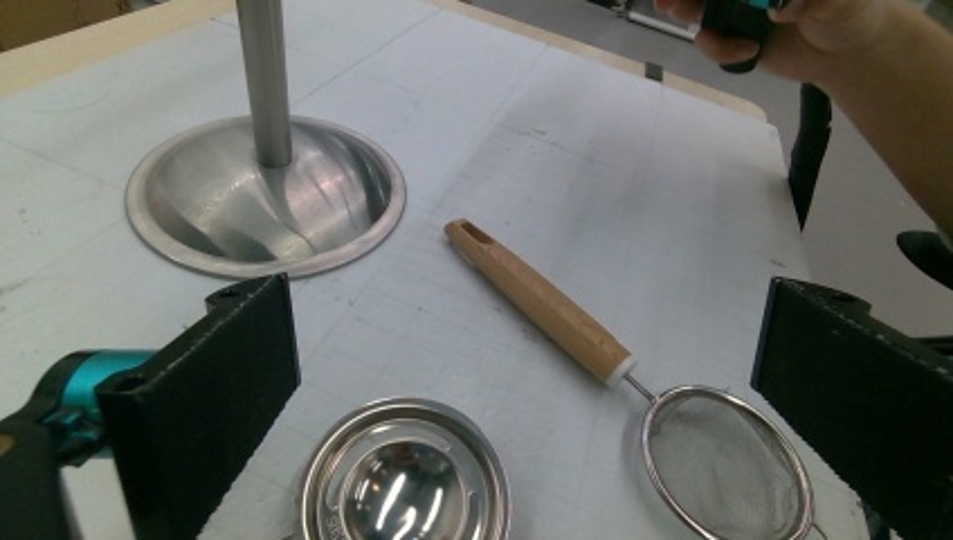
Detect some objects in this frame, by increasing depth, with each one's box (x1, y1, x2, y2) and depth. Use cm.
1. round metal bowl: [297, 398, 510, 540], 16.9 cm
2. metal pole: [236, 0, 292, 169], 21.5 cm
3. round metal bowl: [126, 117, 407, 277], 25.9 cm

